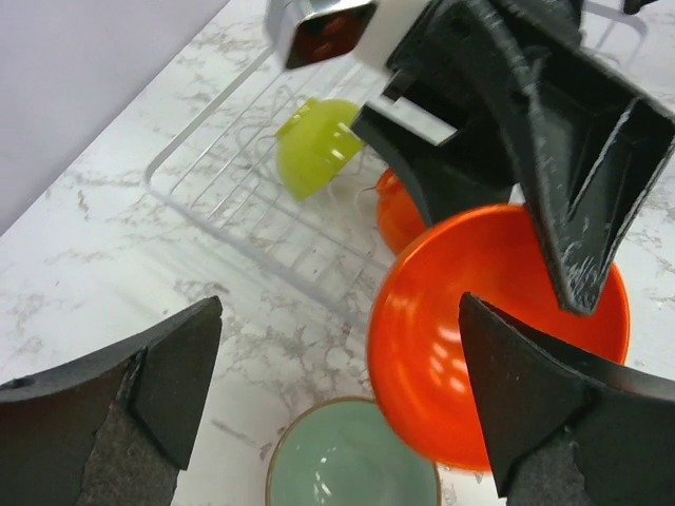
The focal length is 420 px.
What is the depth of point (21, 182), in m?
0.474
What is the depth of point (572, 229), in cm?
15.2
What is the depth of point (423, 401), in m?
0.183
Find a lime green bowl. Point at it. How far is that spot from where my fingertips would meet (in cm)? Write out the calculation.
Where the fingertips would meet: pixel (339, 306), depth ≈ 14.9 cm
Lime green bowl: pixel (317, 141), depth ≈ 36.6 cm
Ahead = object depth - fingertip depth = 36.6 - 14.9 = 21.7 cm
Right of the fingertips ≈ -2.1 cm
Down from the fingertips ≈ -11.8 cm
Straight-line distance = √(ahead² + right² + down²) = √(21.7² + (-2.1)² + (-11.8)²) = 24.8 cm
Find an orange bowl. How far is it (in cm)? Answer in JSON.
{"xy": [483, 253], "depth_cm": 18.3}
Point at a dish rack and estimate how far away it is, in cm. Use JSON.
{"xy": [214, 173], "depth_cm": 48.9}
